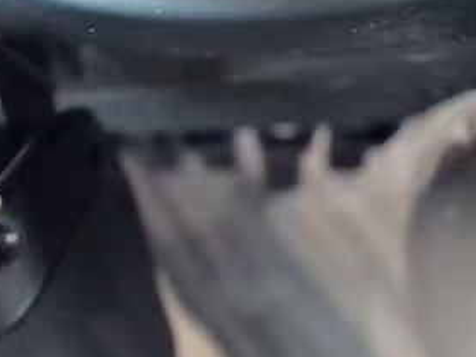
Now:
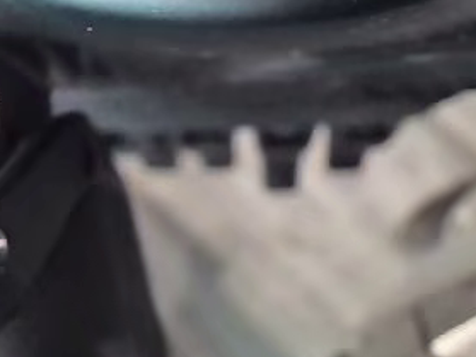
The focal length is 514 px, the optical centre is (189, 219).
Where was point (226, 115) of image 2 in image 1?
on the gripper
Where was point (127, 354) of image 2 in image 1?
on the gripper
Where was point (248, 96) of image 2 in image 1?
on the gripper
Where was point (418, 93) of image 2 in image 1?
on the gripper
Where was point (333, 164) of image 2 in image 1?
on the gripper
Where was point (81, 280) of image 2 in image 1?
on the gripper
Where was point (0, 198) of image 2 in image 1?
on the gripper
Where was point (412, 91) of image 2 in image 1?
on the gripper
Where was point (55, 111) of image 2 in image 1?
on the gripper
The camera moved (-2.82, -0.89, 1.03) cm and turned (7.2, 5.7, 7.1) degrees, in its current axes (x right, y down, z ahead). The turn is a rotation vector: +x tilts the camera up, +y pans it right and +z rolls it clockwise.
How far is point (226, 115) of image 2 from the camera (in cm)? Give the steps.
Same point in image 1: it moves with the camera, so can't triangulate
Estimated depth ≈ 7.8 cm
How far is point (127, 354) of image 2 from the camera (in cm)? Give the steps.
Same point in image 1: it moves with the camera, so can't triangulate
Estimated depth ≈ 6.8 cm
